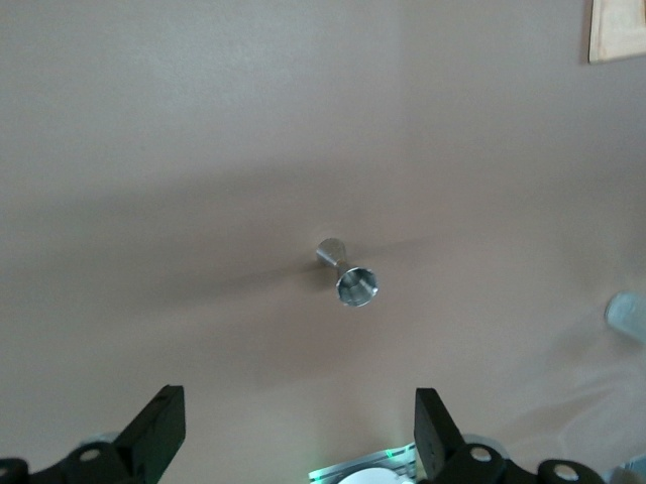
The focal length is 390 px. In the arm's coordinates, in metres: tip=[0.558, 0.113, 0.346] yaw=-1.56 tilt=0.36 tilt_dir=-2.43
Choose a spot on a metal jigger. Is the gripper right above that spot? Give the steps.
Metal jigger: at (357, 287)
Where the gripper would land: (248, 199)
Error right in the picture ≈ 0.113 m
Error up in the picture ≈ -0.094 m
Picture right, in the arm's axes = (cos(yaw), sin(yaw)) = (cos(-1.56), sin(-1.56)) = (0.011, -1.000)
Picture up, in the arm's axes = (-sin(yaw), cos(yaw)) = (1.000, 0.011)
Move = error right × picture right + error up × picture up = 0.113 × (0.011, -1.000) + (-0.094) × (1.000, 0.011) = (-0.093, -0.114) m
New position = tip + move = (0.558, 0.113) + (-0.093, -0.114) = (0.465, -0.001) m
Length of the move = √((-0.093)² + (-0.114)²) = 0.147 m
Lined up (within 0.02 m)? 0.147 ≥ 0.02, so no
